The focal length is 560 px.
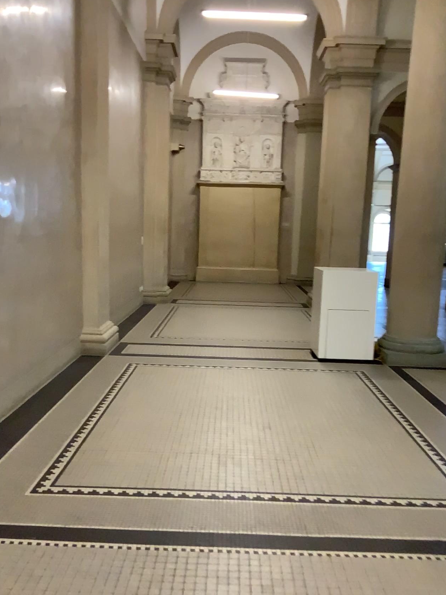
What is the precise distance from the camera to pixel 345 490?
3.04 meters

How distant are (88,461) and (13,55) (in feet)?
9.38

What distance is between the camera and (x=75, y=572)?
2241 millimetres

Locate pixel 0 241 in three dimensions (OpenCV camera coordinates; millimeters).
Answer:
(-1546, -391, 3895)

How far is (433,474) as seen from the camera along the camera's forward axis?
129 inches

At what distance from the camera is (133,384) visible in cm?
491

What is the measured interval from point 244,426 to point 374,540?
1536mm

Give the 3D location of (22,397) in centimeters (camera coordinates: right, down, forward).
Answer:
(-160, 80, 442)

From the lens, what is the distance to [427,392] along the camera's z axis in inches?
194

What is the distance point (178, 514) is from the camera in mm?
2732

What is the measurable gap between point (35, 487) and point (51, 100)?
128 inches

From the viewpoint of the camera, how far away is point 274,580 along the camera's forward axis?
2241 mm

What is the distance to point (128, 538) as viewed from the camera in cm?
250

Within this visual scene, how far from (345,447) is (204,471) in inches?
39.4

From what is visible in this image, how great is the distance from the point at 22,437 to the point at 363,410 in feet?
8.40

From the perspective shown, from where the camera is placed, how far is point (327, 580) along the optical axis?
2.26 m

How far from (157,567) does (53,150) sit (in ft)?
12.3

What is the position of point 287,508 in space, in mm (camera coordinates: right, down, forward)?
(325, 1071, 2814)
